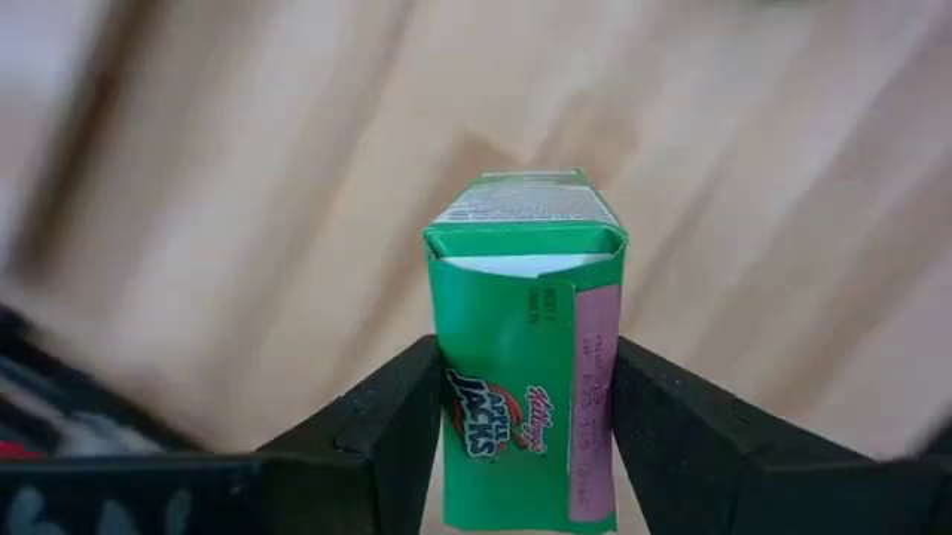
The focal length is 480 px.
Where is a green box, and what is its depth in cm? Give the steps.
Position in the image: (527, 238)
Edges: (441, 346), (615, 352)
Apparent size = sqrt((615 - 441)^2 + (352 - 346)^2) = 174 px
Real size: about 3.5 cm
Depth = focal length * real size / apparent size = 480 * 3.5 / 174 = 9.7 cm
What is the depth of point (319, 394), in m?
0.319
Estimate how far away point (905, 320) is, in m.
0.264
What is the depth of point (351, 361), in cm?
31.1
